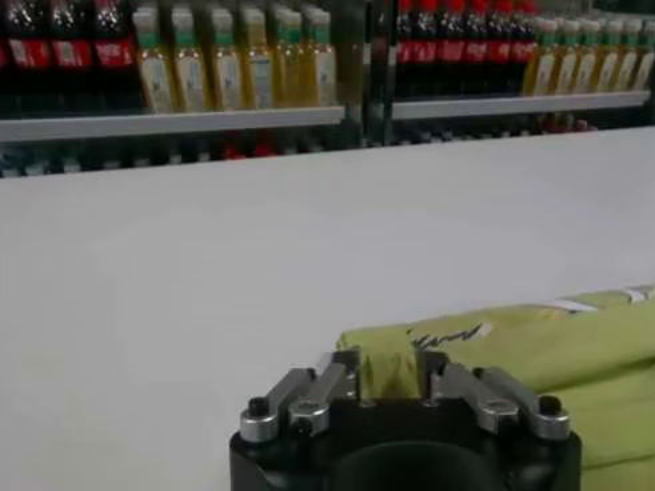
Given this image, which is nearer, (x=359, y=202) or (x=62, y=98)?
(x=359, y=202)

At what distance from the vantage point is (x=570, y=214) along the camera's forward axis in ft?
1.411

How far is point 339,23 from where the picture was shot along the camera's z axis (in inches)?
39.07

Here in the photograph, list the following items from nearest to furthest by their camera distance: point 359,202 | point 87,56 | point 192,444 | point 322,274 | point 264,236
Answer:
point 192,444
point 322,274
point 264,236
point 359,202
point 87,56

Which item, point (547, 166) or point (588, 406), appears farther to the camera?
point (547, 166)

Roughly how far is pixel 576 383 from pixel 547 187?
0.998 feet

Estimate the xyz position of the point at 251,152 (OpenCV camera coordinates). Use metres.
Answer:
(-0.192, -0.237, 1.153)

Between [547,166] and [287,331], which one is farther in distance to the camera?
[547,166]

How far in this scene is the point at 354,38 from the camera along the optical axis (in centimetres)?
94.0

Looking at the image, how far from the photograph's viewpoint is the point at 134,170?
502 mm

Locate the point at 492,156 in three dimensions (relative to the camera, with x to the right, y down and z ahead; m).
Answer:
(0.218, -0.116, 0.562)

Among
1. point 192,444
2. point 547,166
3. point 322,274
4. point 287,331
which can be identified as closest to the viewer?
point 192,444

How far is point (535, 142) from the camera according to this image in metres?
0.612

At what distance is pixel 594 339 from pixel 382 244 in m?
0.177

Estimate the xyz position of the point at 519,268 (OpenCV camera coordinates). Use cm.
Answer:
(15.8, 1.9, 34.8)

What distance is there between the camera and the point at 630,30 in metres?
1.175

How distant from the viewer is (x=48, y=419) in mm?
230

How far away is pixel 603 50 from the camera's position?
117.9 cm

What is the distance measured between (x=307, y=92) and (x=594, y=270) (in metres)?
0.827

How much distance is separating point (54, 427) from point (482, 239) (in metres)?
0.332

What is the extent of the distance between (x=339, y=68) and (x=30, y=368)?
3.049 feet

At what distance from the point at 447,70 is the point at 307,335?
1.011 m

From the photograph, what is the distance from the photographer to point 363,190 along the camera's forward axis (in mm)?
471
